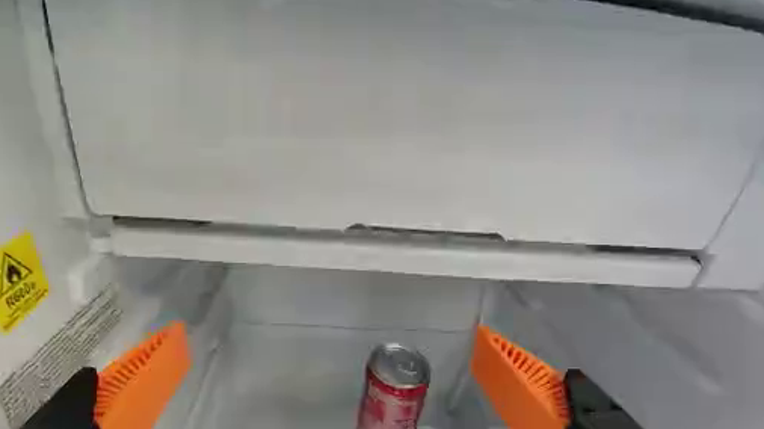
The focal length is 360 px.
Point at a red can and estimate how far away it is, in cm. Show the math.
Pixel: (391, 410)
Opposite edges: (361, 399), (421, 409)
Size in the image = sqrt((421 - 361)^2 + (409 - 399)^2) = 61 px
Physical size: about 5.3 cm
Distance = focal length * physical size / size in the image = 360 * 5.3 / 61 = 31.3 cm
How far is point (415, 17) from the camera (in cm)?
13.5
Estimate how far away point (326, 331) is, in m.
0.536
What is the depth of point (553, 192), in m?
0.175
